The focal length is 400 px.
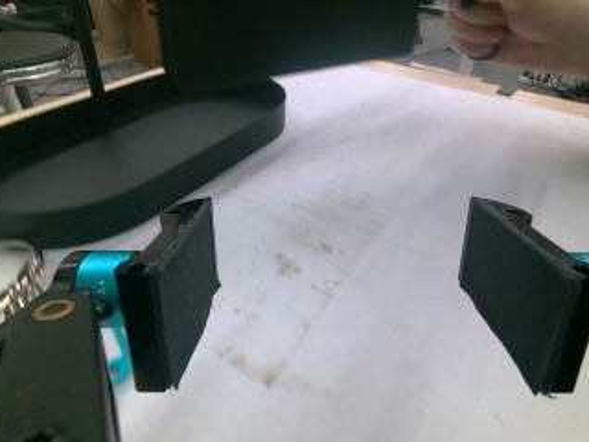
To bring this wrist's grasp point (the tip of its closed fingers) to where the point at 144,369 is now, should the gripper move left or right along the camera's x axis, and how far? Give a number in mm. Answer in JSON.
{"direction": "left", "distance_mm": 40}

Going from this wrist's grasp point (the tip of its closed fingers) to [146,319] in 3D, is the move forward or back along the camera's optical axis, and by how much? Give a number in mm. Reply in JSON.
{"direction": "back", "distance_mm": 42}

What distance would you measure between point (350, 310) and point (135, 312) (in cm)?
16.4

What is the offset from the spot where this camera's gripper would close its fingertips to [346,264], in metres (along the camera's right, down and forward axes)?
(0.021, 0.020, 0.136)

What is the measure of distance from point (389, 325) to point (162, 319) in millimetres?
164

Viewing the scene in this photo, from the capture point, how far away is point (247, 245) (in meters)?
0.261

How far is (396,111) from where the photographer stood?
450 millimetres

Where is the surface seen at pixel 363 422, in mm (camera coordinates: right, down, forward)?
(30, 87, 171)

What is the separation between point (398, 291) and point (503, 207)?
14.3 cm

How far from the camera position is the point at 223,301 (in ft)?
0.733

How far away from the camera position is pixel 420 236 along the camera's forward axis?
273 millimetres

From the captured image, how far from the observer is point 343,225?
280 millimetres

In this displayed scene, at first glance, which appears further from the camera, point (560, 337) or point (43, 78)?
point (43, 78)

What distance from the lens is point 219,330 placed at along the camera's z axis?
208mm

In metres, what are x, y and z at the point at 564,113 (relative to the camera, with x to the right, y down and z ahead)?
(0.321, -0.128, 0.464)

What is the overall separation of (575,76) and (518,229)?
35.2 cm

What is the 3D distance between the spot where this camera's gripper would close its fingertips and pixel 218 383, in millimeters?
109

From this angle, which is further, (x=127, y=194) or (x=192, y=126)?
(x=192, y=126)

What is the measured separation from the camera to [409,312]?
22.0 centimetres

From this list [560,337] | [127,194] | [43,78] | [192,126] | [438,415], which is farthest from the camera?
[43,78]

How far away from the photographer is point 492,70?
2692 mm

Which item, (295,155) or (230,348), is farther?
(295,155)

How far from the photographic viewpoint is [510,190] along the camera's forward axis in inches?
12.72

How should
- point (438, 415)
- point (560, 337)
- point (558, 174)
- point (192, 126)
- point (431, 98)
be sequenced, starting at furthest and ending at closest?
point (431, 98) > point (192, 126) > point (558, 174) > point (438, 415) > point (560, 337)

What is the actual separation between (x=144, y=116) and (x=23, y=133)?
0.113 metres

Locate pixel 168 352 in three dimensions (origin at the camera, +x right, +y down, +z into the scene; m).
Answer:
(-0.023, 0.024, 0.074)

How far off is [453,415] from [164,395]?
129 millimetres
